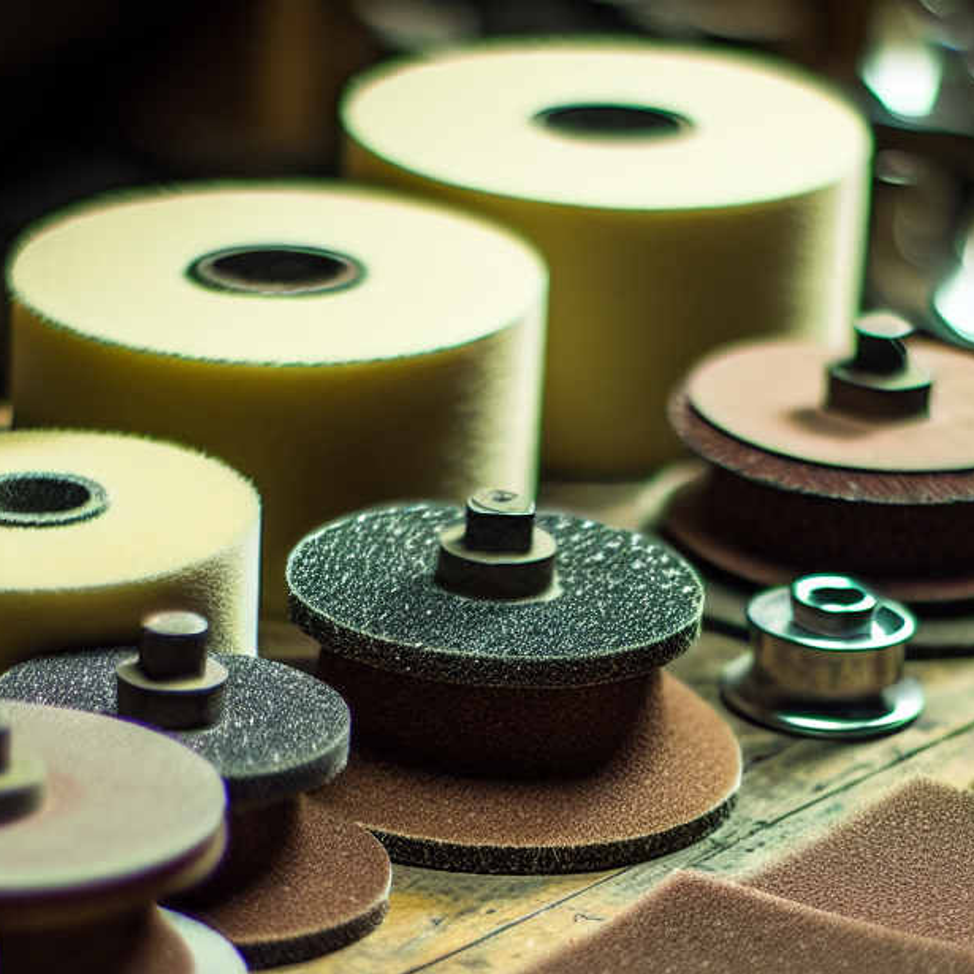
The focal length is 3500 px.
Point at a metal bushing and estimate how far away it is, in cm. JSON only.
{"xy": [824, 662], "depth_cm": 75.2}
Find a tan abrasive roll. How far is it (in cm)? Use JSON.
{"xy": [289, 344], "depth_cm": 77.2}
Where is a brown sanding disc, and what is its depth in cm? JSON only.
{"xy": [7, 865], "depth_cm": 56.2}
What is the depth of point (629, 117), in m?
0.989
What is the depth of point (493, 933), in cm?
66.2
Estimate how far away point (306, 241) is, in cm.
85.5
